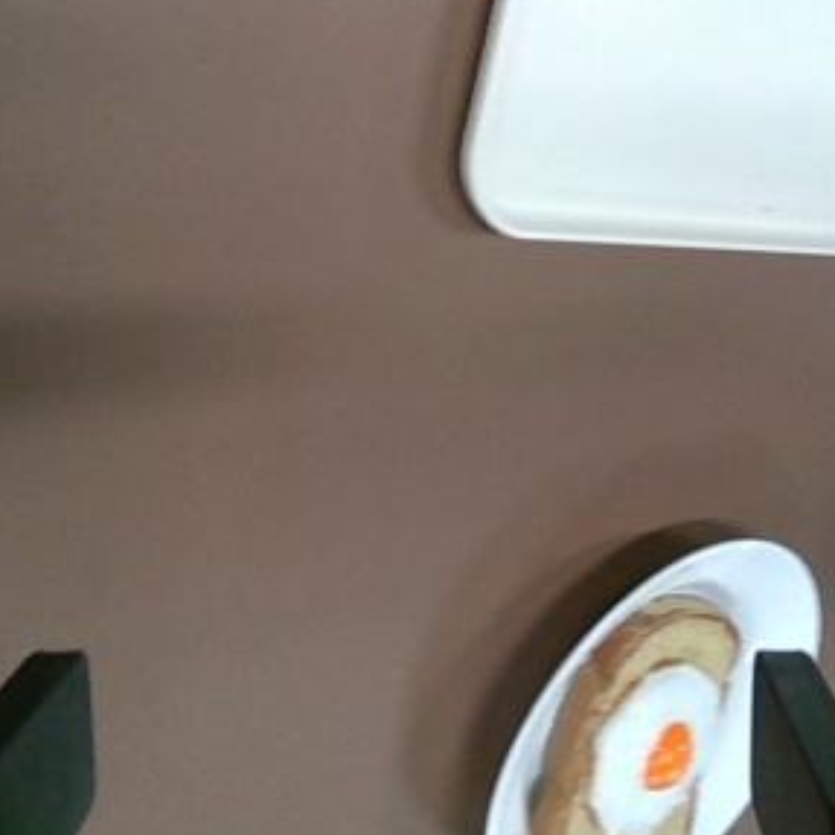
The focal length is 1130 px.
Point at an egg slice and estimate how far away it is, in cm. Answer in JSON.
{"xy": [656, 734], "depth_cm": 55.5}
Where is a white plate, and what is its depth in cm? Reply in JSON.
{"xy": [754, 580], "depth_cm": 57.6}
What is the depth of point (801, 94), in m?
0.506
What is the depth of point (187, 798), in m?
0.423
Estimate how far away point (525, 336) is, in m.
0.452
